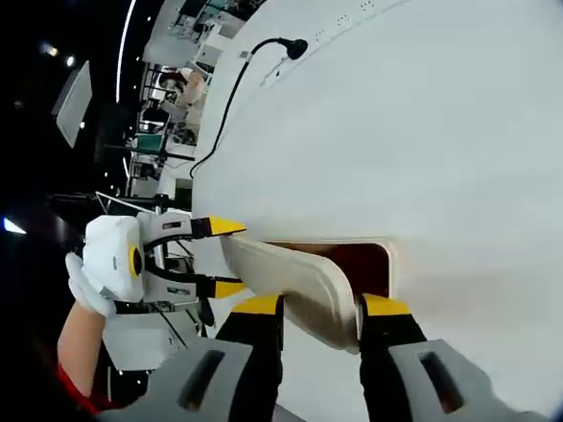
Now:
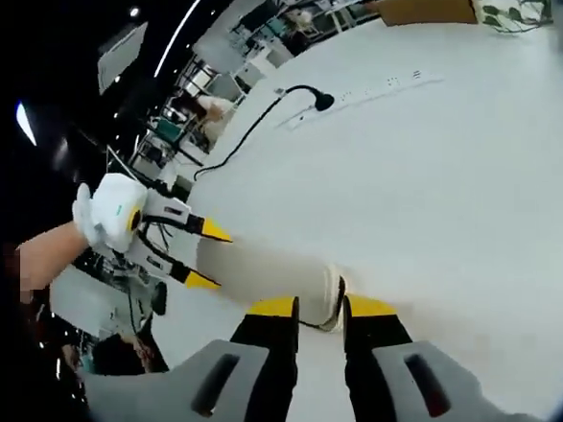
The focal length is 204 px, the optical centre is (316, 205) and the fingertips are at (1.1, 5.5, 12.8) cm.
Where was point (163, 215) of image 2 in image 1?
[164, 234]
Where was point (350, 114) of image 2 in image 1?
[327, 53]
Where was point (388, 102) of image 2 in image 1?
[364, 29]
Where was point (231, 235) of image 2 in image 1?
[243, 221]
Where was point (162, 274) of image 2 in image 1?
[190, 299]
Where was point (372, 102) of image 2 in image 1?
[347, 33]
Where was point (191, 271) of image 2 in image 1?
[217, 281]
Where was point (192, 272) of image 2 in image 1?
[218, 282]
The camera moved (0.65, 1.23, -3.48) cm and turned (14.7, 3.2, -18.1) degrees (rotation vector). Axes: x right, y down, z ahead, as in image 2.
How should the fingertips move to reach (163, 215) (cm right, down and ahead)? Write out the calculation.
In image 1: (164, 234)
Lens distortion: too large to triangulate
Depth by eye ≈ 19.1 cm
Right of the camera ≈ -18.1 cm
Down from the camera ≈ 1.2 cm
From the fingertips = (right, down, depth) - fingertips = (-18.1, 1.2, 19.1) - (1.1, 5.5, 12.8) = (-19.2, -4.3, 6.3) cm
Between the fingers? no
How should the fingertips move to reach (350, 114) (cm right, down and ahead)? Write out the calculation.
In image 1: (327, 53)
Lens distortion: too large to triangulate
Depth by eye ≈ 27.9 cm
Right of the camera ≈ 5.1 cm
Down from the camera ≈ -13.5 cm
From the fingertips = (right, down, depth) - fingertips = (5.1, -13.5, 27.9) - (1.1, 5.5, 12.8) = (4.0, -19.0, 15.1) cm
Between the fingers? no
